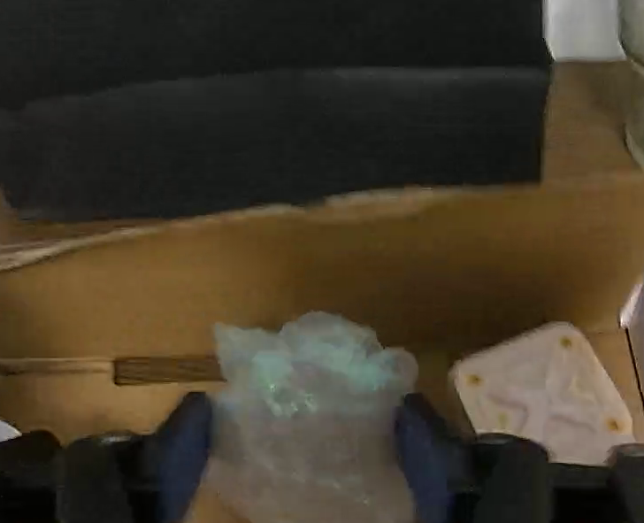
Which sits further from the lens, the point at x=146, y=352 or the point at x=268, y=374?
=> The farther one is the point at x=146, y=352.
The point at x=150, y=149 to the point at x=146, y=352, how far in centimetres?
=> Roughly 9.3 centimetres in a straight line.
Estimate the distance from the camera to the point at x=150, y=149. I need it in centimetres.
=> Looks like 27.0 centimetres.
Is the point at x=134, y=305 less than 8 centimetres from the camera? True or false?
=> false
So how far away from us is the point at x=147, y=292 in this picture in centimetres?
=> Close to 19.5 centimetres.
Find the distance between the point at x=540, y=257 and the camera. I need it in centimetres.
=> The point at x=540, y=257 sits about 17.8 centimetres away.
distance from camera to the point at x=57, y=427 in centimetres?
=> 22.4 centimetres.
